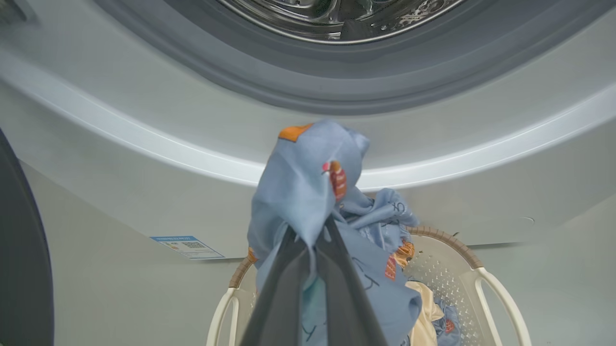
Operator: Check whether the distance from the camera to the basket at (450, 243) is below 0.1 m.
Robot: no
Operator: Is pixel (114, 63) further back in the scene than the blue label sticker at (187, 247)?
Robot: no
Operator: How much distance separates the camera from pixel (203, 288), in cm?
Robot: The range from the camera to pixel (203, 288) is 40.1 cm.
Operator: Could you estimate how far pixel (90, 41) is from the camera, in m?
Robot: From the lens, pixel (90, 41) is about 0.125 m away.
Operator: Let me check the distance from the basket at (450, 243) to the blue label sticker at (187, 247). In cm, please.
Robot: As the crow flies, the basket at (450, 243) to the blue label sticker at (187, 247) is 34.0 cm.
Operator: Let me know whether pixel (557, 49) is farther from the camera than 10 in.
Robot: no
